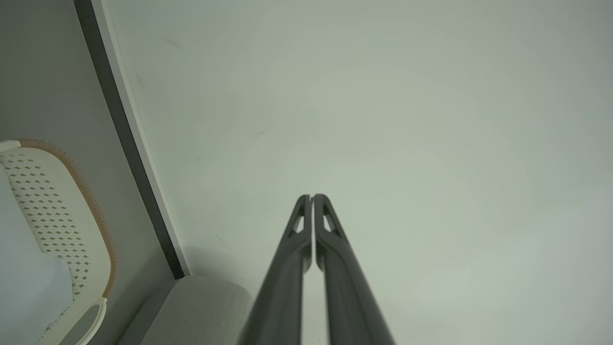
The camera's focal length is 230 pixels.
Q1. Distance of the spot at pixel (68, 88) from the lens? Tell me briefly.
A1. The camera sees the spot at pixel (68, 88) at a depth of 451 mm.

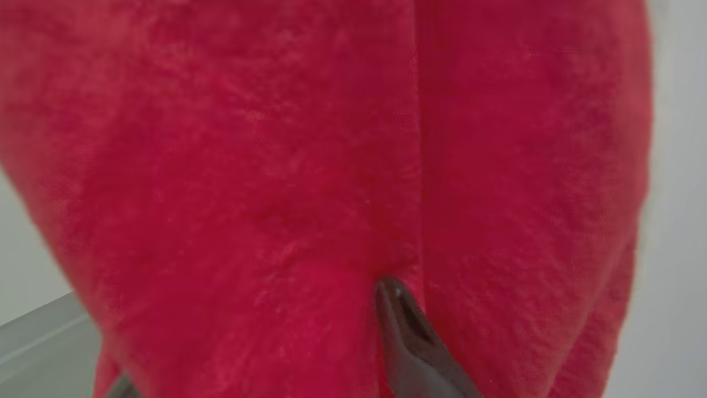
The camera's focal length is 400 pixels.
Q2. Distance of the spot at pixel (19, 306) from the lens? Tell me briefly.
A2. The camera sees the spot at pixel (19, 306) at a depth of 581 mm.

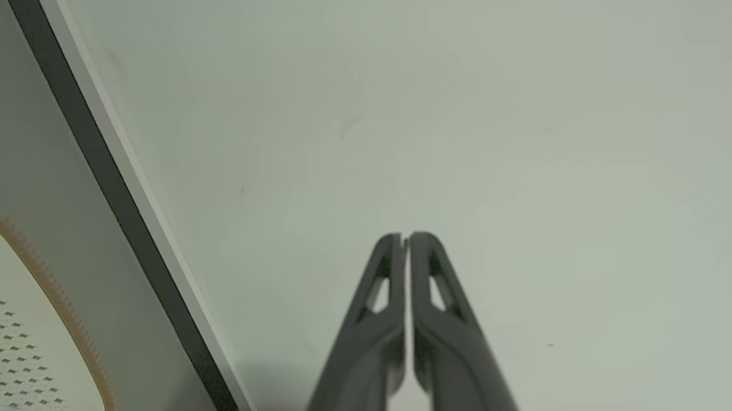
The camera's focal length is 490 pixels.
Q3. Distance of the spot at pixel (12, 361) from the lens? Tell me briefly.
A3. The camera sees the spot at pixel (12, 361) at a depth of 448 mm.

